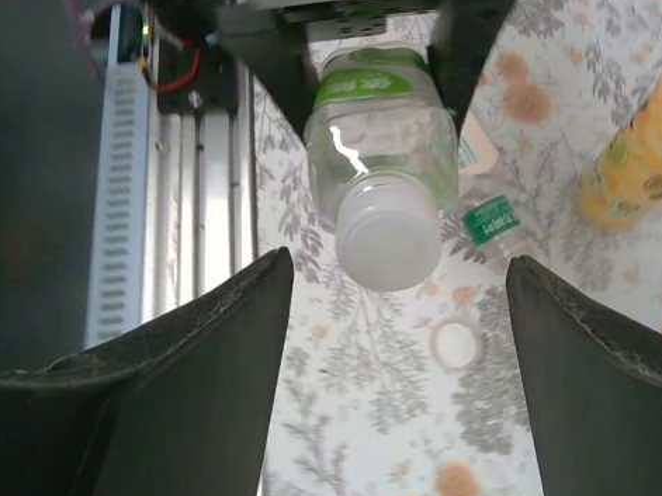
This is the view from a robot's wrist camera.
The remaining forward travel before the fingers are even with the white cap near (388, 221) is 2.4 cm.
The lateral offset of the white cap near (388, 221) from the gripper fingertips is 0.3 cm to the left.
